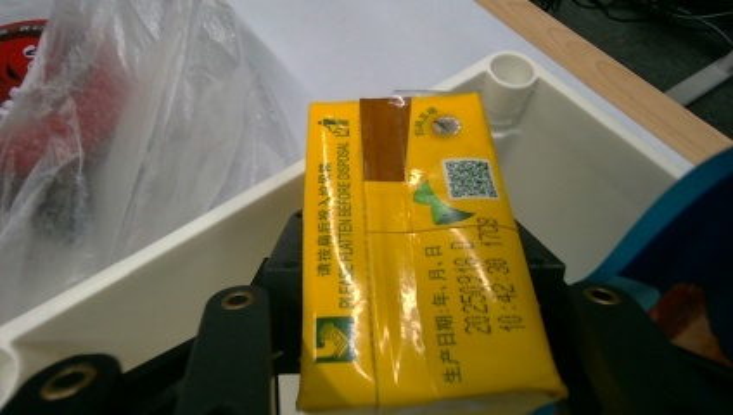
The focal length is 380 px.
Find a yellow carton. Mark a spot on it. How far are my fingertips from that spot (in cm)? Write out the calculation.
Where the fingertips would meet: pixel (395, 229), depth ≈ 11.2 cm
Yellow carton: pixel (424, 331), depth ≈ 6.6 cm
Forward = object depth - fingertip depth = 6.6 - 11.2 = -4.6 cm
Right of the fingertips ≈ 0.1 cm
Down from the fingertips ≈ 1.5 cm
Total distance = √(forward² + right² + down²) = √((-4.6)² + 0.1² + 1.5²) = 4.8 cm
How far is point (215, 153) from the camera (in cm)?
17.6
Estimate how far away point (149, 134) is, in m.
0.137
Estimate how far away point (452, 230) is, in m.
0.076
